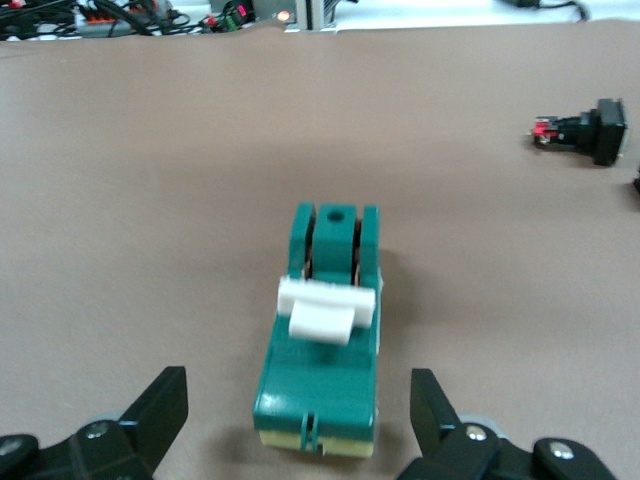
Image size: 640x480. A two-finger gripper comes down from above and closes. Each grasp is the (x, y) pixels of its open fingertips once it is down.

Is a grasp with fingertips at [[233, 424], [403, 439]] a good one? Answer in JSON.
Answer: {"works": false, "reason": "off_balance"}

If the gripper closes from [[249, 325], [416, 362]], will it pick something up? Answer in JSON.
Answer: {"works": true}

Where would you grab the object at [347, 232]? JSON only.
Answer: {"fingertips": [[259, 324], [403, 337]]}

